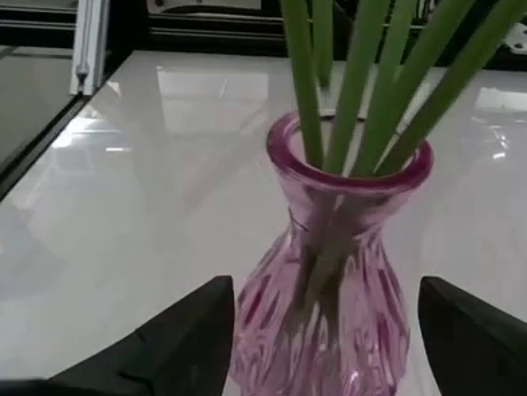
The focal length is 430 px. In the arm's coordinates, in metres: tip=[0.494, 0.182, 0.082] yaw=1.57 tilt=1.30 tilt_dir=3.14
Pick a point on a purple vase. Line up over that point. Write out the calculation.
Purple vase: pixel (323, 332)
Spot straight below the gripper: (323, 343)
Gap right in the picture ≈ 0.000 m
Gap up in the picture ≈ 0.003 m
Picture right, in the arm's axes = (cos(yaw), sin(yaw)) = (cos(1.57), sin(1.57)) = (0.001, 1.000)
Picture up, in the arm's axes = (-sin(yaw), cos(yaw)) = (-1.000, 0.001)
Move = gap right * picture right + gap up * picture up = 0.000 * (0.001, 1.000) + 0.003 * (-1.000, 0.001) = (-0.003, 0.000) m
Target = tip + move = (0.494, 0.182) + (-0.003, 0.000) = (0.491, 0.182) m
Length of the move = sqrt((-0.003)^2 + 0.000^2) = 0.003 m
Lined up already (within 0.02 m)? 0.003 < 0.02, so yes
